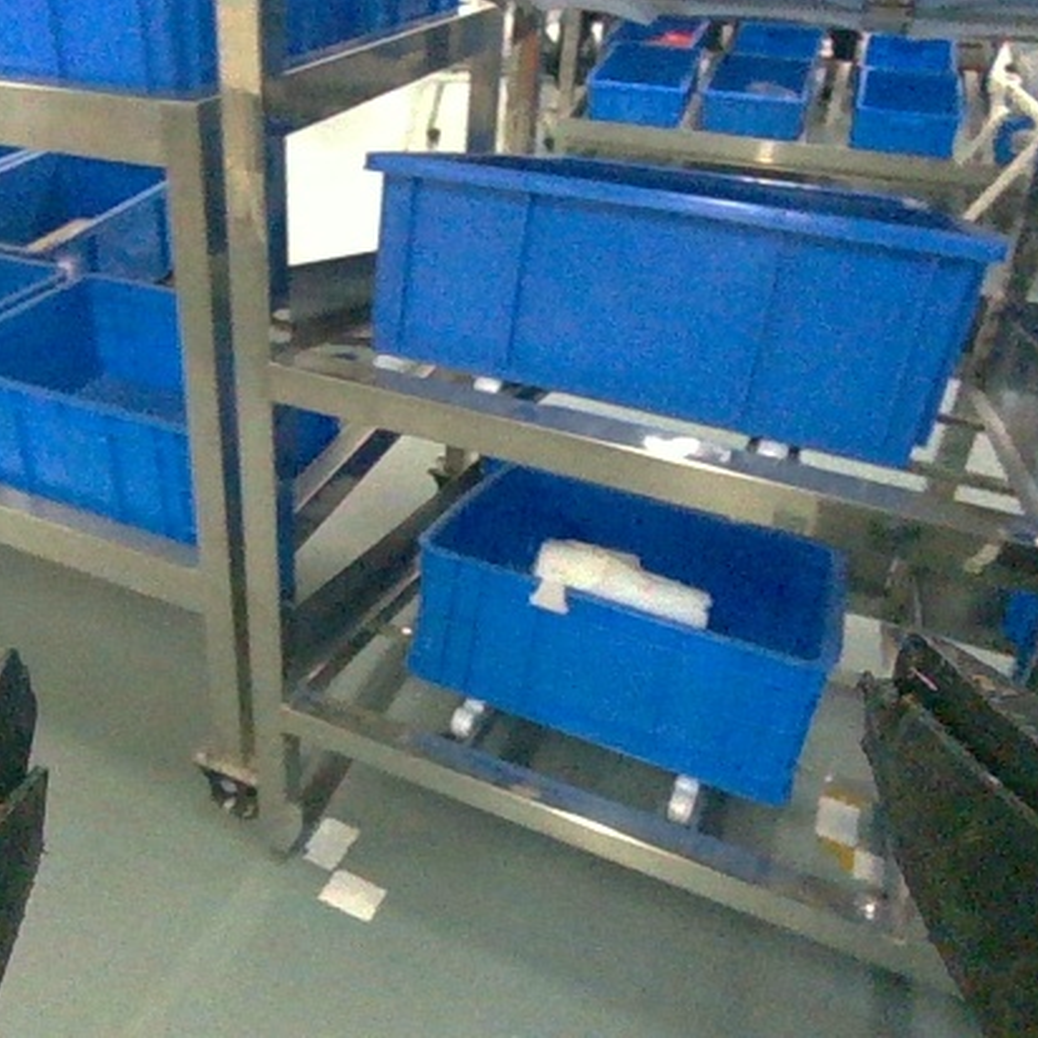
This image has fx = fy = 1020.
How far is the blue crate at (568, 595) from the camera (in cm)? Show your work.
True span ~ 40.8 cm
Endpoints: (424, 545), (823, 685)
Apparent span = sqrt((823 - 424)**2 + (685 - 545)**2) = 423 px
Depth = focal length * true span / apparent span = 1020 * 40.8 / 423 = 98.4 cm
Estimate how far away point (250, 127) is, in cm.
79.4
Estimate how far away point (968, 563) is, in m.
0.695
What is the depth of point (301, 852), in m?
1.257
